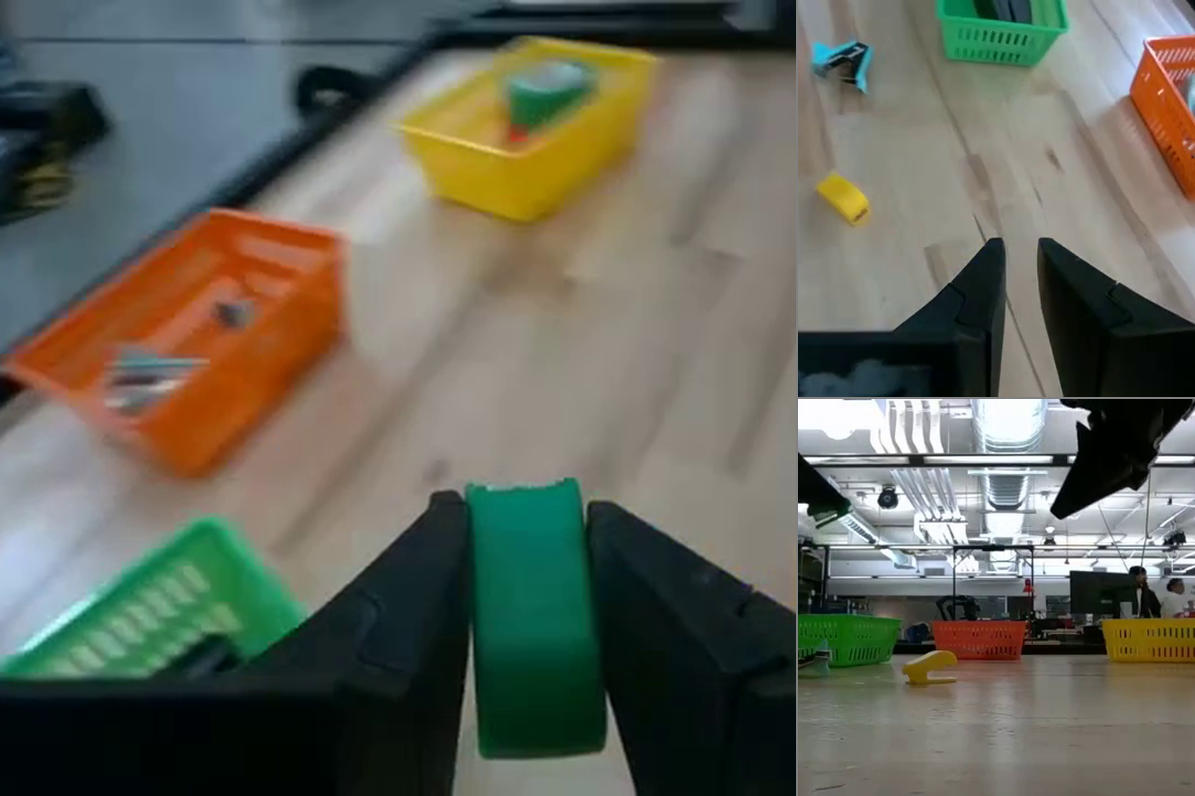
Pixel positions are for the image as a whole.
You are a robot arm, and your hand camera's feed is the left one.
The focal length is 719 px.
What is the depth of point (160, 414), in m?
0.323
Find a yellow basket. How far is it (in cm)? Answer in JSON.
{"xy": [512, 179], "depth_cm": 43.6}
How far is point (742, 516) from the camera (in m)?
0.283
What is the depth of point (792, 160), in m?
0.464
